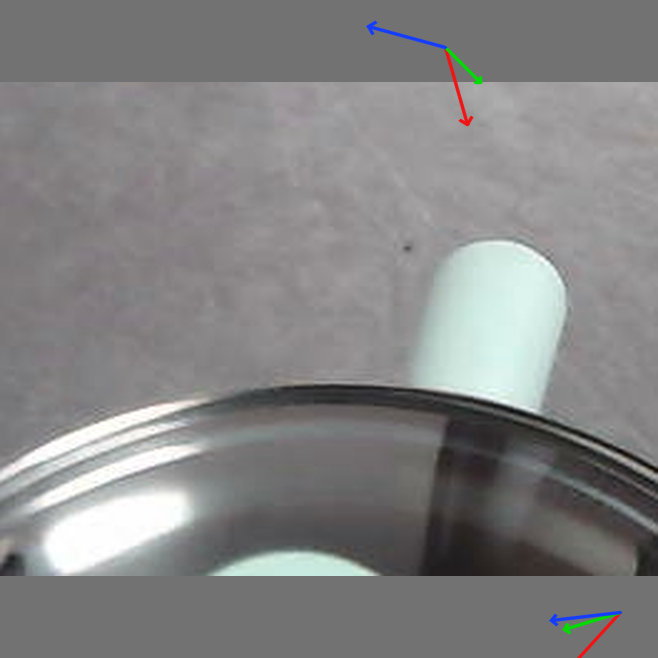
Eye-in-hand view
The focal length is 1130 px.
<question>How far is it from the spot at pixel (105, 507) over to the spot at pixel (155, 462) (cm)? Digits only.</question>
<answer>1.1</answer>
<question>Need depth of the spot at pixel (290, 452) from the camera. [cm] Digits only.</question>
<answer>20.0</answer>
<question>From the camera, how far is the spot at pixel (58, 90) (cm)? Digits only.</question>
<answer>56.2</answer>
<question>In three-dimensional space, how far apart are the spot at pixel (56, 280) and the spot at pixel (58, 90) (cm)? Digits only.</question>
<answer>15.2</answer>
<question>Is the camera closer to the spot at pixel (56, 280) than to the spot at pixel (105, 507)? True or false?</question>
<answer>false</answer>
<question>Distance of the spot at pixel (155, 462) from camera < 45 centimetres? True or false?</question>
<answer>true</answer>
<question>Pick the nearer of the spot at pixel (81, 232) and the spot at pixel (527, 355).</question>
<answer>spot at pixel (527, 355)</answer>
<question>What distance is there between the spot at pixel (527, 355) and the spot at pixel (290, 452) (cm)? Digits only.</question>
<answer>6.4</answer>
